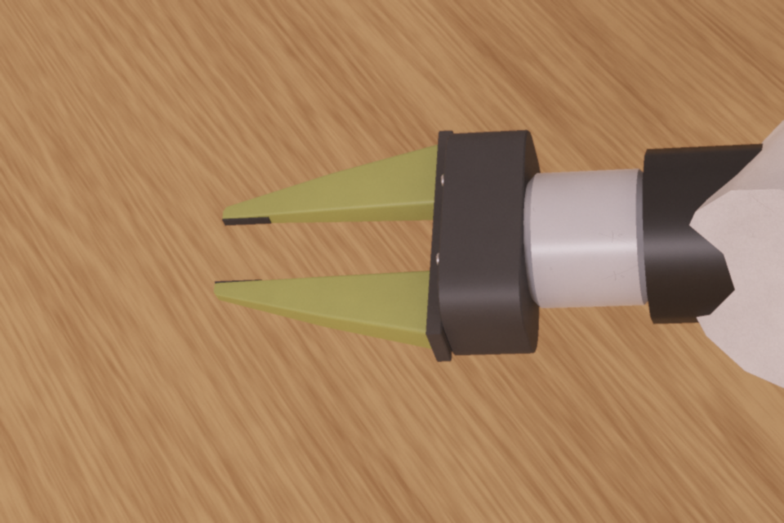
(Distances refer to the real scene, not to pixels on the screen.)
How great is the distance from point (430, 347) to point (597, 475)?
188 mm

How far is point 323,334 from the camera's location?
3.264 ft

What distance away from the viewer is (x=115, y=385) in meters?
0.96

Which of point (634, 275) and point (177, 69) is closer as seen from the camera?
point (634, 275)

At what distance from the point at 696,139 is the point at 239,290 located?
1.398 feet

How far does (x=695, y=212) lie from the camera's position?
0.72 m

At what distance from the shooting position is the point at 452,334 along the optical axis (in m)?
0.75

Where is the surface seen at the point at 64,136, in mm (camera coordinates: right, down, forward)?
(-181, -69, 1121)

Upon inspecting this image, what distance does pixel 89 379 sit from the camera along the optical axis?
965 millimetres

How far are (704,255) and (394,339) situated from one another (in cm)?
12.2

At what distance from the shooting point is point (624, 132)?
1.14 metres

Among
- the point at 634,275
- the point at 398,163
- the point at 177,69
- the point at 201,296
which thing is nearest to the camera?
the point at 634,275

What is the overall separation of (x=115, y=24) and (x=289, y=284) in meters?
0.48

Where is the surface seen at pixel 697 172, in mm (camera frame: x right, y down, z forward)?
(111, -32, 736)

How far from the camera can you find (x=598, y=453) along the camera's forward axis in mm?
933

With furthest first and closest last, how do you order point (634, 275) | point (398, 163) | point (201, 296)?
point (201, 296) > point (398, 163) > point (634, 275)

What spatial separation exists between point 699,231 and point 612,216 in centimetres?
3.4

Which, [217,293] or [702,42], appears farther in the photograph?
[702,42]

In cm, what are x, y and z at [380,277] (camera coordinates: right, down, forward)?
(-0.4, 0.6, 77.0)

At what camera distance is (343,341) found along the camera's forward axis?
991 millimetres

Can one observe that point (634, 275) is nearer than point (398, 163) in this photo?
Yes

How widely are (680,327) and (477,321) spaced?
284 millimetres

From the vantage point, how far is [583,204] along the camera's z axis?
746 mm
